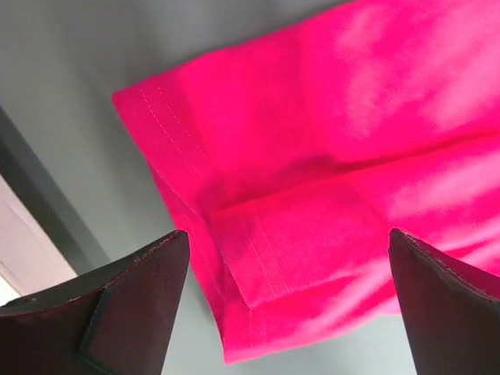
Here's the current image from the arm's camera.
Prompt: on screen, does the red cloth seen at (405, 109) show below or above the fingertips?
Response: above

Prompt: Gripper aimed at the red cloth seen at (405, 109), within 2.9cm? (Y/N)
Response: N

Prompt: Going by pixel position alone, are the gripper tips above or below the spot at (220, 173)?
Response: below

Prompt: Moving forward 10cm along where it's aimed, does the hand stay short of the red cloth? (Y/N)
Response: N

